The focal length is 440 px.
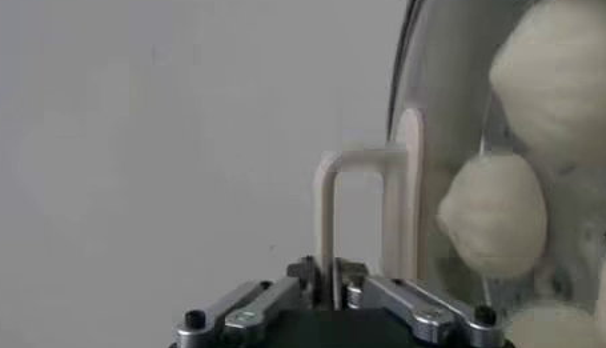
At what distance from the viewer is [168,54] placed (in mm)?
499

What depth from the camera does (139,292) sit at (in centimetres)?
52.8

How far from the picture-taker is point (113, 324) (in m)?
0.531

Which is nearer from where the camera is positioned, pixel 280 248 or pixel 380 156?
pixel 380 156

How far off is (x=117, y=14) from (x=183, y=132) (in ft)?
0.500

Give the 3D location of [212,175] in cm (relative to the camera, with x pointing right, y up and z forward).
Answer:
(-10.7, -0.1, 51.5)

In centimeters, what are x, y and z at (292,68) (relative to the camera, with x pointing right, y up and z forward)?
(-1.3, 12.2, 50.6)

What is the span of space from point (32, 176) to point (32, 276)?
0.121 m

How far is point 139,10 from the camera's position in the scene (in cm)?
49.3

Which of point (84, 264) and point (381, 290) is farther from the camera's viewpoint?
point (84, 264)

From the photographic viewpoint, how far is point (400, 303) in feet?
0.566

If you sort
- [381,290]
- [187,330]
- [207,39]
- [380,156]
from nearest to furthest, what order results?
[187,330], [381,290], [380,156], [207,39]

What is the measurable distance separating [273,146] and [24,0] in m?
0.327

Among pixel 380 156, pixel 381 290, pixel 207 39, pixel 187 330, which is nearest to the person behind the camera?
pixel 187 330

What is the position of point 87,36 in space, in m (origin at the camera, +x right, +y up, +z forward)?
(-0.247, 0.157, 0.495)

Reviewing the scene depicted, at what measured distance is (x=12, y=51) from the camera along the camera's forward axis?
49.6 cm

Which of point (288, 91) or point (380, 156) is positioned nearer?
point (380, 156)

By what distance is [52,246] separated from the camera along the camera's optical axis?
52.2cm

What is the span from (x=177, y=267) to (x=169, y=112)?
184 millimetres

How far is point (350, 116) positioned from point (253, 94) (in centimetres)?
11.6

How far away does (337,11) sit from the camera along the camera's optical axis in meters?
0.501

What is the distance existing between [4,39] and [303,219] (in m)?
0.402

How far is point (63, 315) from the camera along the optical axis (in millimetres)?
531
